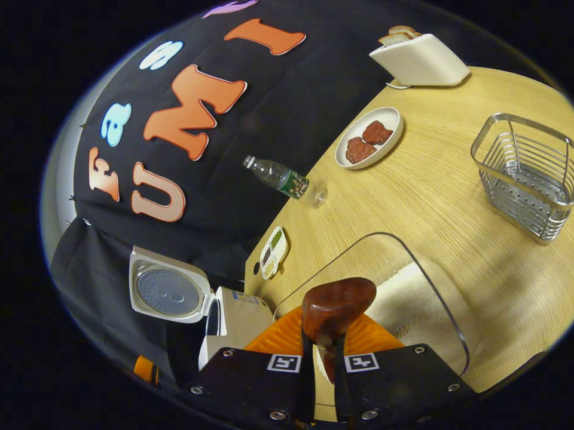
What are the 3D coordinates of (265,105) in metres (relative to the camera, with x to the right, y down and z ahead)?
(-0.089, -0.410, 0.542)

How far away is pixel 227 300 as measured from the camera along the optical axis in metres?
0.381

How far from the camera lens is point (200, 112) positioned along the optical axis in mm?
533

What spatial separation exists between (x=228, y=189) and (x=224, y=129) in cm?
26.9

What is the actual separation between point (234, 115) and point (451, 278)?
72.1cm

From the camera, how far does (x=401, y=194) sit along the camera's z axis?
0.854ft

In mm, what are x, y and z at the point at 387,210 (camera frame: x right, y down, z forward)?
(158, -9, 276)

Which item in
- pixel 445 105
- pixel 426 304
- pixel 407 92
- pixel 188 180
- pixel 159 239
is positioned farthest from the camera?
pixel 159 239

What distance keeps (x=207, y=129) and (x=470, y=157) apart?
0.722 m

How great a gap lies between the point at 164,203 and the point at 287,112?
67.2cm

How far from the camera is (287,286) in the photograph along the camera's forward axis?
450 mm

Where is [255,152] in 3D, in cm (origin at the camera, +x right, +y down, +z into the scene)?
(-11.8, -25.1, 65.2)

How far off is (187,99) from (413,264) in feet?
2.642

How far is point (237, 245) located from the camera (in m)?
0.940

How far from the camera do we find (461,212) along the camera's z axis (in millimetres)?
158

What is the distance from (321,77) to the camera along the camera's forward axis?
0.476 meters

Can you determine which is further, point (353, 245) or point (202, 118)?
point (202, 118)

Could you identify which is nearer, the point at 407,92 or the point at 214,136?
the point at 407,92

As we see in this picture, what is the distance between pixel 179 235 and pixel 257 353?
0.974 metres

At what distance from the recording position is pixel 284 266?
1.680 feet

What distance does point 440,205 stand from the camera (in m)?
0.189

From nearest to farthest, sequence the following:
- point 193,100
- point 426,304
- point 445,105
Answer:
point 426,304, point 445,105, point 193,100

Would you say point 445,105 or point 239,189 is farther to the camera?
point 239,189
